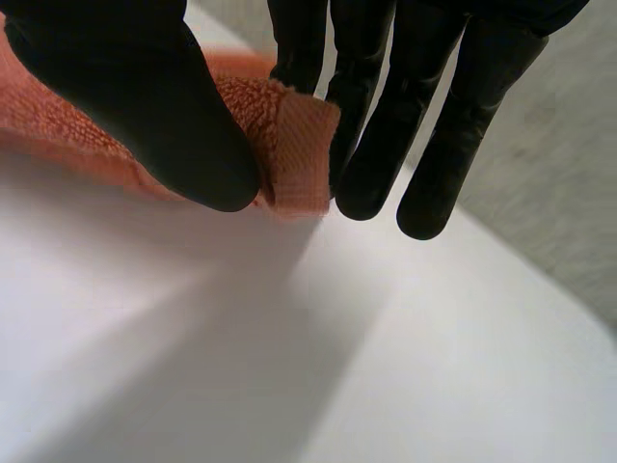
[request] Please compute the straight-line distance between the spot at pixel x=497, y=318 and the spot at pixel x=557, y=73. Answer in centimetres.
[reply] About 30.8 centimetres, straight-line.
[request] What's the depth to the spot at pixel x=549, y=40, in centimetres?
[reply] I'd estimate 44.8 centimetres.
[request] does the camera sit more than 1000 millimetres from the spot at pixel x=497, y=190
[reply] No
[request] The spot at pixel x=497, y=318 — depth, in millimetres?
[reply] Around 376 millimetres.
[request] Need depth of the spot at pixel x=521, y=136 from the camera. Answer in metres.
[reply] Depth: 0.490 metres.
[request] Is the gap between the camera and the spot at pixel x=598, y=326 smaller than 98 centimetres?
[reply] Yes
